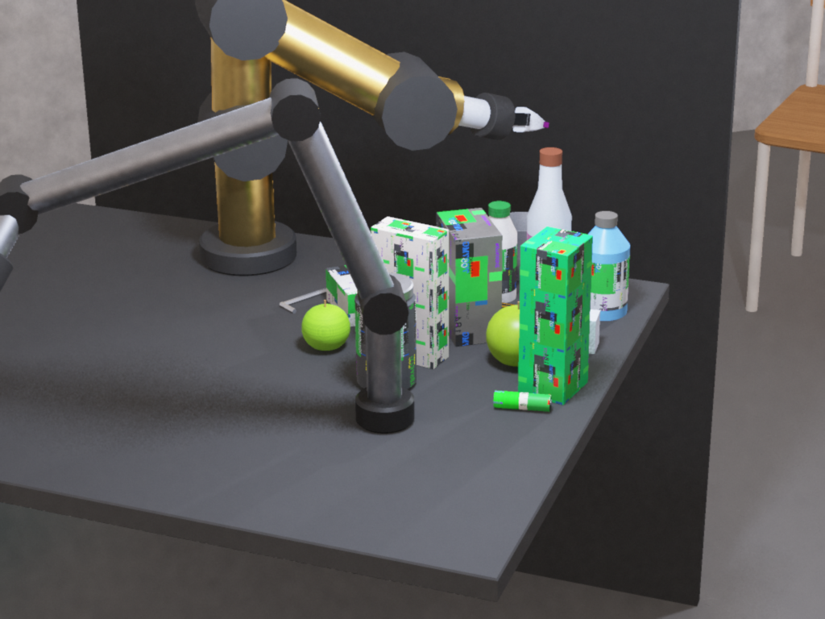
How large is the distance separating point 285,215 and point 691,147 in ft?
2.46

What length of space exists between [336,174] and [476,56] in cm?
93.3

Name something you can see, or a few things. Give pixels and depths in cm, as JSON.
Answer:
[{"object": "bottle", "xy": [609, 267], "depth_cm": 238.1}, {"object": "battery", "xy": [522, 400], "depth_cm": 217.3}]

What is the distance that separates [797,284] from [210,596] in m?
1.90

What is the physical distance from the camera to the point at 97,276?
2568 millimetres

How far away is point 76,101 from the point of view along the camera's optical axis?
15.736 feet

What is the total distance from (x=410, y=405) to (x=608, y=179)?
0.88m

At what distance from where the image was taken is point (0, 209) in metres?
2.10

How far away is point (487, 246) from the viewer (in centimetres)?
229.5

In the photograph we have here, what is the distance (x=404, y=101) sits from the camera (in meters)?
2.44

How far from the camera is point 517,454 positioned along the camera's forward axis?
6.841ft

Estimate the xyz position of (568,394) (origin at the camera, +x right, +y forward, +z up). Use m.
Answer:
(0.195, 2.200, -0.106)

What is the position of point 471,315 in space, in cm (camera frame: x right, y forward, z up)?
(7.9, 233.2, -0.8)

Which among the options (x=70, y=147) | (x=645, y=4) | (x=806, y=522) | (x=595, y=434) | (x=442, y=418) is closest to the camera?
(x=442, y=418)

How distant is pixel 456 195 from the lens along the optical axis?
299.5 centimetres

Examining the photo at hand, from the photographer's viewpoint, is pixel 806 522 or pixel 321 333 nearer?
pixel 321 333

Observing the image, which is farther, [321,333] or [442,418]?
[321,333]

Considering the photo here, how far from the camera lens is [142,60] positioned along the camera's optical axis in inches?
122.26
